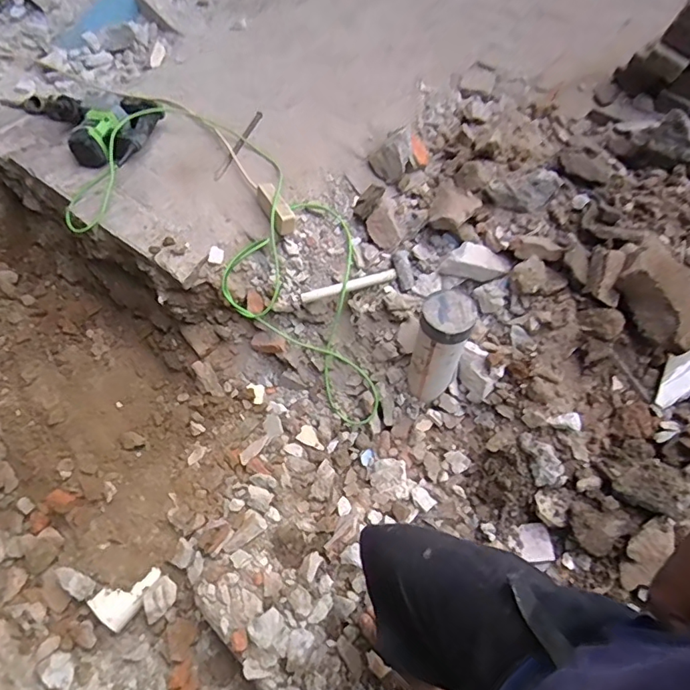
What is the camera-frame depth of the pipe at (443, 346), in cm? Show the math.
Opposite edges: (458, 289), (415, 397)
Physical size across the view ≈ 28.3 cm
Size in the image = √((458 - 415)² + (397 - 289)²) = 116 px
Focal length ≈ 510 px
Depth = focal length · physical size / size in the image = 510 · 28.3 / 116 = 124.4 cm
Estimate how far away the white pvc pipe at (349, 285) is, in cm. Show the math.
Opposite edges: (300, 299), (395, 273)
Physical size across the view ≈ 26.0 cm
Size in the image = √((395 - 300)² + (299 - 273)²) = 98 px
Depth = focal length · physical size / size in the image = 510 · 26.0 / 98 = 135.3 cm
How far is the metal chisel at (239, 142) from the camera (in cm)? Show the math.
Opposite edges: (261, 112), (215, 180)
Physical size across the view ≈ 24.8 cm
Size in the image = √((261 - 215)² + (180 - 112)²) = 82 px
Depth = focal length · physical size / size in the image = 510 · 24.8 / 82 = 154.2 cm
